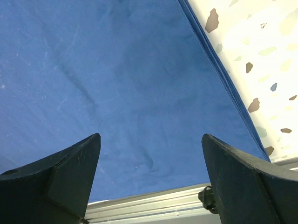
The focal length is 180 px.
- whats the distance to the cloth at pixel (116, 84) from the gripper fingers
Report lengths in cm. A rough figure will do. Answer in JSON.
- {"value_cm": 13}
